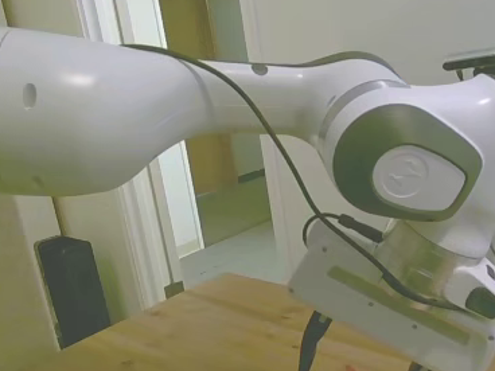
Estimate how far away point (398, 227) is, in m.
0.448
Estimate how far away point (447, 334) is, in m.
0.478
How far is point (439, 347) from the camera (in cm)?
48.4
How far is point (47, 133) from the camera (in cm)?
31.4
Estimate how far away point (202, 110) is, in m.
0.435
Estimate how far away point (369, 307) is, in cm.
48.9
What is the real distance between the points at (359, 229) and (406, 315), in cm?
9.0
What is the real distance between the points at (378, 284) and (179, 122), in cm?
22.5
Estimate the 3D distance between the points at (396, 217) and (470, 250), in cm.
7.8
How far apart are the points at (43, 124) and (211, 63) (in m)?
0.161
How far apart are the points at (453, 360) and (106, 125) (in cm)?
35.8
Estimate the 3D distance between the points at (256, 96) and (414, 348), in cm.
27.1
